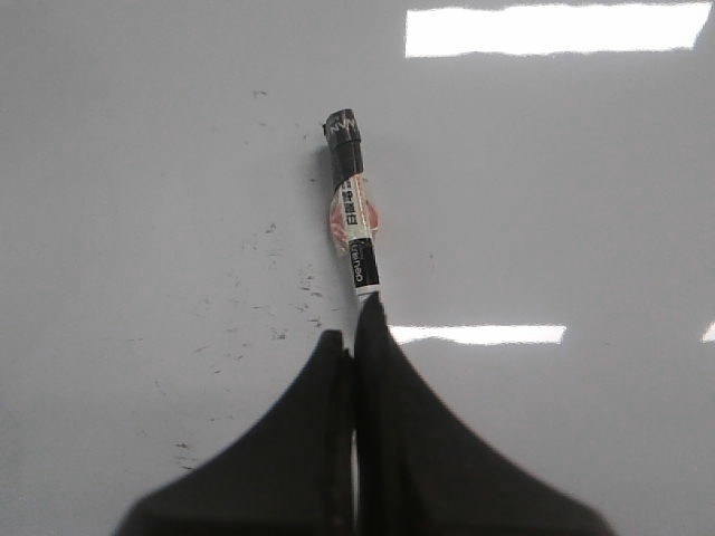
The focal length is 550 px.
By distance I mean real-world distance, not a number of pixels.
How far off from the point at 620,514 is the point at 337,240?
0.224 m

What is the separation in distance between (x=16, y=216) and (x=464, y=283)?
0.280 metres

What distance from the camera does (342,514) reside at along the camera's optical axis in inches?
2.63

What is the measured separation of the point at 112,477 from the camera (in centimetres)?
31.2

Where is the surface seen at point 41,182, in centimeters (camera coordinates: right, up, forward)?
(-19.9, 3.8, 34.7)

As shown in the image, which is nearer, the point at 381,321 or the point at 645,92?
the point at 381,321

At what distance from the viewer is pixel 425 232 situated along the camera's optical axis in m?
0.345

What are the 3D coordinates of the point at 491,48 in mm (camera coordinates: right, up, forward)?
(90, 132, 373)

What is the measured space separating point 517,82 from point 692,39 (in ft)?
0.410

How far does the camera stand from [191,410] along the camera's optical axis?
32.0 cm

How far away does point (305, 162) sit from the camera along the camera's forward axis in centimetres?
35.3

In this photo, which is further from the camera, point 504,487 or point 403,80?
point 403,80

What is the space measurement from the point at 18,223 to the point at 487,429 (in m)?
0.311

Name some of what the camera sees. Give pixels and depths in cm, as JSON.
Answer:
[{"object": "marker", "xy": [355, 212], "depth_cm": 28.8}]

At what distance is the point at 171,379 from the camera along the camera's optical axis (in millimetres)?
324

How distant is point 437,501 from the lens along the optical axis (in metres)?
0.062

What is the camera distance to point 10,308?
330 millimetres
